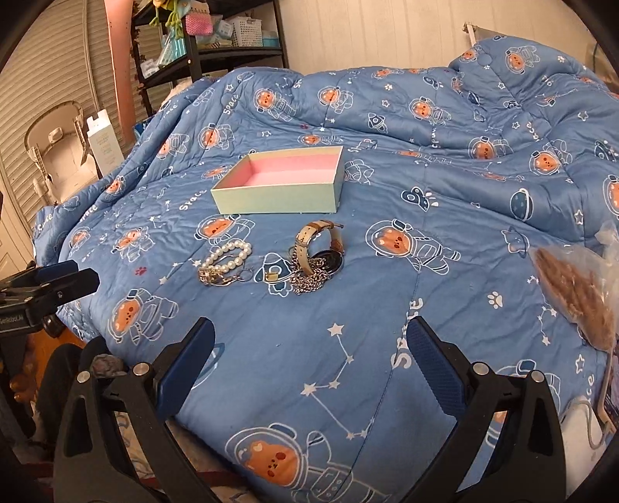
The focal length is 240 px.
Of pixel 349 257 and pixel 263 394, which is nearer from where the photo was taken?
pixel 263 394

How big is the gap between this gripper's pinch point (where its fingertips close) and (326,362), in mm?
74

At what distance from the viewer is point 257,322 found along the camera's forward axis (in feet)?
0.690

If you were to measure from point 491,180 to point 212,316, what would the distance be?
0.436 meters

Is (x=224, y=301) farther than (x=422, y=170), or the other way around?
(x=422, y=170)

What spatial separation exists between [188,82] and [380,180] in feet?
3.374

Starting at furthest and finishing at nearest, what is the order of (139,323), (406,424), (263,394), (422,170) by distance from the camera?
(422,170)
(139,323)
(263,394)
(406,424)

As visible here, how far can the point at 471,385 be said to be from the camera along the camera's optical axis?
56mm

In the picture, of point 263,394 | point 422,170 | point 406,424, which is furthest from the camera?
point 422,170

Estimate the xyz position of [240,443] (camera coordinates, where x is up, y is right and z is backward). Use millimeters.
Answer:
(-147, -52, -130)

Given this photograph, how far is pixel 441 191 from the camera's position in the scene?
33.4 cm

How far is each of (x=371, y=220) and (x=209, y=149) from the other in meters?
0.522

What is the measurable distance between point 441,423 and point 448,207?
29.4cm

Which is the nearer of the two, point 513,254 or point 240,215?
point 513,254

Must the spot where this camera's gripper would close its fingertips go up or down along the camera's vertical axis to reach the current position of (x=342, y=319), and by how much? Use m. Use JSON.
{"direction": "down", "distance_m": 0.026}

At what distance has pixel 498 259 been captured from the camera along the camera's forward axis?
0.227m

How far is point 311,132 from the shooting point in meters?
0.612

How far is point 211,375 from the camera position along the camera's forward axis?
0.171 m

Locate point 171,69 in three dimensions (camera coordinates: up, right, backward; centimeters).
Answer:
(82.3, -63.0, -71.3)

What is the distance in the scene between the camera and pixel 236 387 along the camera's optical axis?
0.164m

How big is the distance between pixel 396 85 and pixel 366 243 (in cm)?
54.8

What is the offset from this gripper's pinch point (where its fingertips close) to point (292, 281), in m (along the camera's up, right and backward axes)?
(0.004, -0.018, -0.118)

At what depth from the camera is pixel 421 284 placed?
0.225 meters

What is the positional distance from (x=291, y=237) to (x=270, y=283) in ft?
0.255

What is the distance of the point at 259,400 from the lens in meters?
0.155

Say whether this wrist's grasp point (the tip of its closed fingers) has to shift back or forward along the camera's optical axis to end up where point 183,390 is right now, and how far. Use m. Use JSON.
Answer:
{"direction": "back", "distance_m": 0.059}

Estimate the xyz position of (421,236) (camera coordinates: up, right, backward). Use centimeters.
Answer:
(1.8, 14.4, -28.1)
